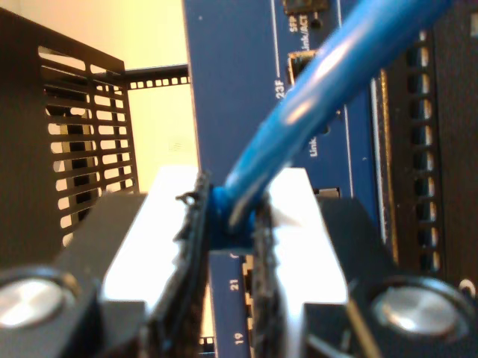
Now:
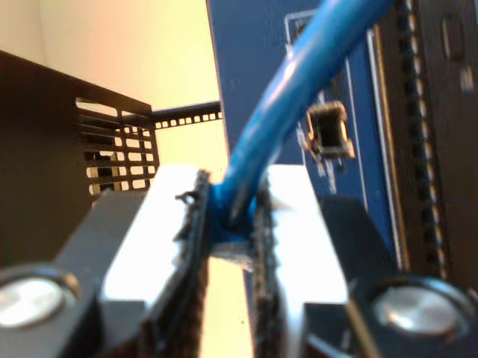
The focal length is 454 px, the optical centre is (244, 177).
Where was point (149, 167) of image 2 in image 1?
[120, 127]
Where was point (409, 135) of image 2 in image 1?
[407, 90]
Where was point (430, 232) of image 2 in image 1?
[423, 208]
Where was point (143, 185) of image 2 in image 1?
[112, 146]
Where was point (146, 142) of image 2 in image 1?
[117, 101]
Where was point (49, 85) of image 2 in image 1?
[6, 28]
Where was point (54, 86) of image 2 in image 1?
[12, 31]
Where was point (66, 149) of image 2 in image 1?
[23, 101]
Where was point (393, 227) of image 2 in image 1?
[379, 199]
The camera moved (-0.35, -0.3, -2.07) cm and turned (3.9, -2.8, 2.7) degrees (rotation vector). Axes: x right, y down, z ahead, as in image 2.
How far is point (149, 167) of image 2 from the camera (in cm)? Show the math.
Match in image 1: (120, 127)
Lens distortion: small
Corrected for the turn = (120, 127) rotated by (-3.9, 2.8, -2.7) degrees = (143, 164)
Shift in x = 143 - 149 = -6 px, too small to triangulate
Depth by eye ≈ 58.2 cm
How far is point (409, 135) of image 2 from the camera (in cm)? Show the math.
Match in image 1: (407, 90)
Lens distortion: small
Corrected for the turn = (407, 90) rotated by (-3.9, 2.8, -2.7) degrees = (427, 112)
Shift in y = 112 - 135 = -23 px
Pixels from centre = 112 - 177 = -65 px
Depth = (focal length · move down - pixels from centre · move ahead) / shift = (454 · (-0.3) - (-65) · (-2.07)) / (-23) = (-136.2 - 134.55) / (-23) = -270.75 / (-23) = 11.8 cm
